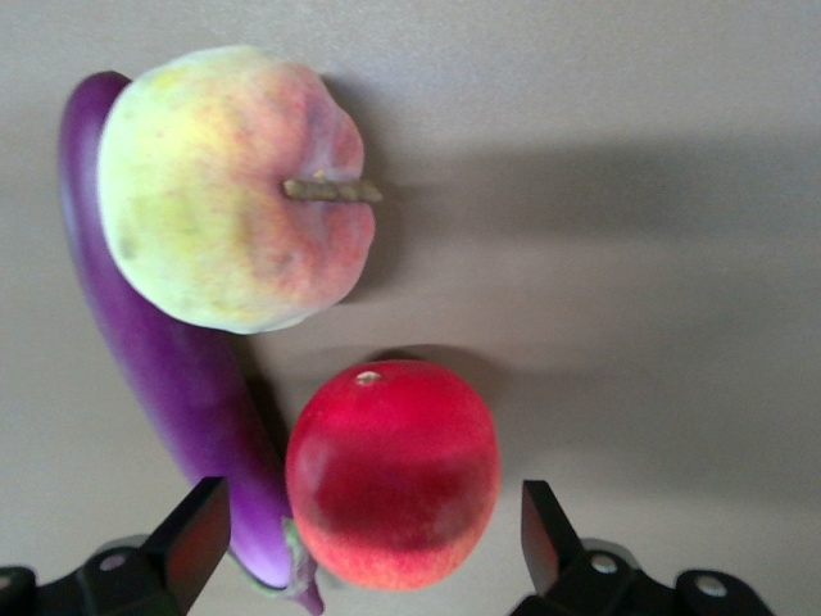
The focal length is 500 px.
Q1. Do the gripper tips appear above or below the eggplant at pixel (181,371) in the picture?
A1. below

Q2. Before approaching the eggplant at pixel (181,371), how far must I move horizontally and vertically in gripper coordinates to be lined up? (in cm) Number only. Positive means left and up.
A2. [7.5, 3.5]

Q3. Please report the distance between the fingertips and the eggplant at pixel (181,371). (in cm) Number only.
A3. 8.6

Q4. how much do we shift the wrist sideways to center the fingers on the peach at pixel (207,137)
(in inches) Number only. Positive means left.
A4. 1.5

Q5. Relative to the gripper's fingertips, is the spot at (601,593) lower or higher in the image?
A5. lower

